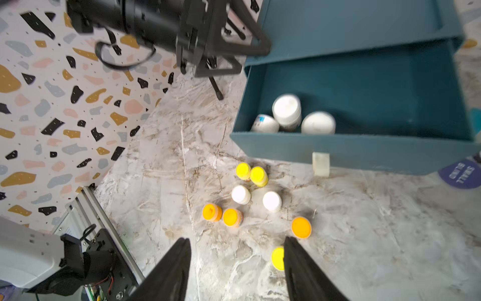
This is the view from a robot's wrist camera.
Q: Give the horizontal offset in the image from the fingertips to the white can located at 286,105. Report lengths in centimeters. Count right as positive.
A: 5.8
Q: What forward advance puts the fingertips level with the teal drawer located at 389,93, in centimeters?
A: 14.1
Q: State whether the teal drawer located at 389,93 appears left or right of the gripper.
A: right
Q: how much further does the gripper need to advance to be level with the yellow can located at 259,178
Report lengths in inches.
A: 8.7
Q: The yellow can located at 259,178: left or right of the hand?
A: right
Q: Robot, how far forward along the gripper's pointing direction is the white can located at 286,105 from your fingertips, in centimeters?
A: 14.3
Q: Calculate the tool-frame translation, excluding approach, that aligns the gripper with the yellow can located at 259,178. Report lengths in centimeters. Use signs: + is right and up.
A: (4.4, -11.5)
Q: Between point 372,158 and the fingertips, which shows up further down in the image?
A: the fingertips
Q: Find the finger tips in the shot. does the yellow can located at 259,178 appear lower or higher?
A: higher
